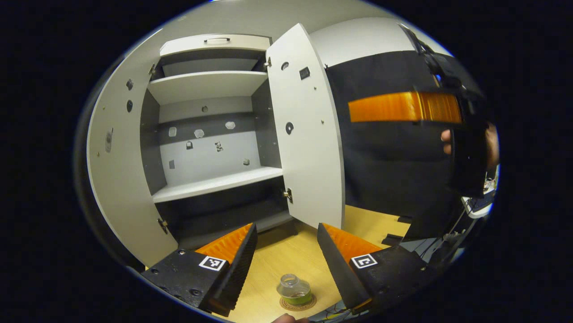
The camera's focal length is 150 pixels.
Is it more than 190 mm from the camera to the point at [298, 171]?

Yes

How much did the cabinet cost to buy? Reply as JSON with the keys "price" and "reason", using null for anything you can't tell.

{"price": null, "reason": "I can't tell what the cabinet cost from a photo."}

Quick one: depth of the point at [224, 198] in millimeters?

621

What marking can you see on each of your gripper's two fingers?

Each finger has a square black-and-white marker on it.

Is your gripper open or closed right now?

My gripper is open, with a wide gap between its two fingers.

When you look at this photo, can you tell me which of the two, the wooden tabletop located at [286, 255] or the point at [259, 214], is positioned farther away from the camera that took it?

point at [259, 214]

